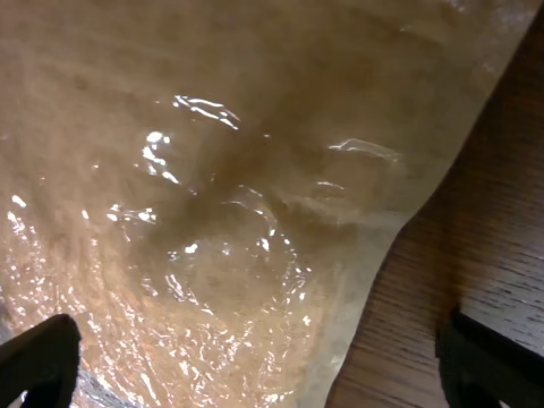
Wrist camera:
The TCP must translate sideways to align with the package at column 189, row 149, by 2.0 centimeters to the left.
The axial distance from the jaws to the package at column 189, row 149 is 1.7 centimeters.
